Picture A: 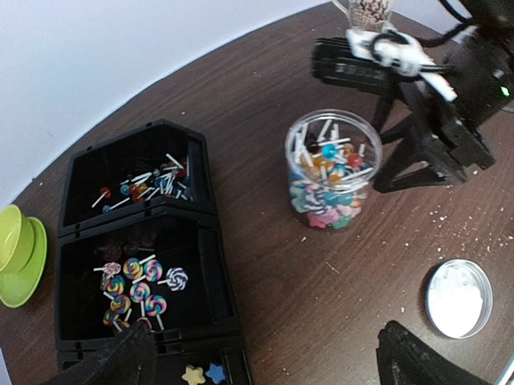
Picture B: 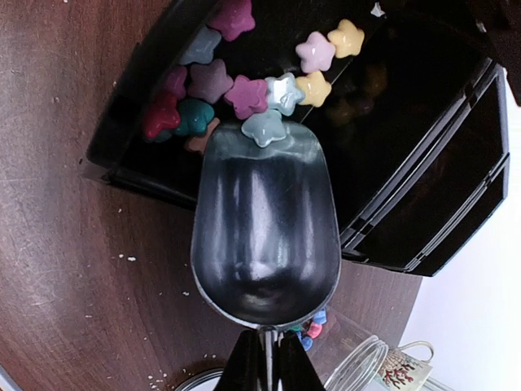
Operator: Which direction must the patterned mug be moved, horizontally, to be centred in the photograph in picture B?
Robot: Left
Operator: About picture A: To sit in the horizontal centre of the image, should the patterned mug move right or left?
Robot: Left
